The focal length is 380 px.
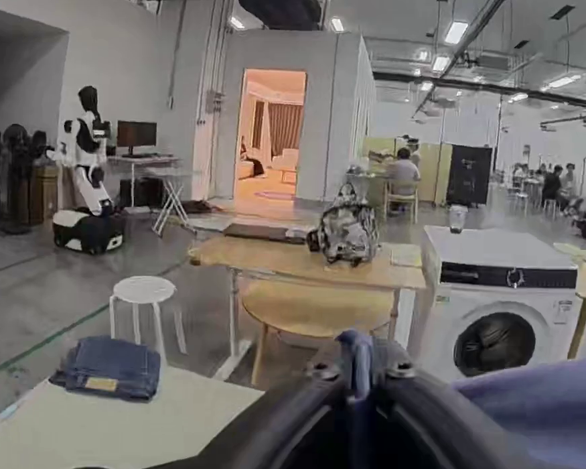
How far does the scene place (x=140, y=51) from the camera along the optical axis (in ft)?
17.303

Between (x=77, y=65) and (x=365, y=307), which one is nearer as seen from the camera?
(x=365, y=307)

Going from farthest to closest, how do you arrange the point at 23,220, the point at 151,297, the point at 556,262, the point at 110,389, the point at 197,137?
the point at 197,137 > the point at 23,220 > the point at 151,297 > the point at 556,262 > the point at 110,389

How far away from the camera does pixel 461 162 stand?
24.101 feet

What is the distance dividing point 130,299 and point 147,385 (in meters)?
0.909

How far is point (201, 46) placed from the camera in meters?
5.594

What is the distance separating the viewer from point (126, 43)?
494.2cm

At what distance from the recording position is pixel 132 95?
5.334 metres

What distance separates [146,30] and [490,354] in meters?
6.206

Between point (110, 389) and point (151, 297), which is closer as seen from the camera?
point (110, 389)

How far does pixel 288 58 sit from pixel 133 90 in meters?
2.640

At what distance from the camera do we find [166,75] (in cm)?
577.7

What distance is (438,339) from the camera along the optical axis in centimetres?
139.8

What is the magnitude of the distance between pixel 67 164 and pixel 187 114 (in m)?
2.900

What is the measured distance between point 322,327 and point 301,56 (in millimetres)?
5515

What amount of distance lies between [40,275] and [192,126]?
370.6 cm

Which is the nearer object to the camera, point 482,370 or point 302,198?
point 482,370

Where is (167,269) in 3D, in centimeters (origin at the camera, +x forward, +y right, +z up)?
(338.9, -113.8, -33.1)

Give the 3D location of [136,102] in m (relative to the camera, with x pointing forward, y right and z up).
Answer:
(5.453, -2.494, 1.946)

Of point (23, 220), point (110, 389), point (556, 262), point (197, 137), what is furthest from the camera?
point (197, 137)

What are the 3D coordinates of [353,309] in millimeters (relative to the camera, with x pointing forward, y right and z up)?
(1831, 285, -371)

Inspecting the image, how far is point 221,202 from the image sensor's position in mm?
6258

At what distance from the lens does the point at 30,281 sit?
2.684 metres
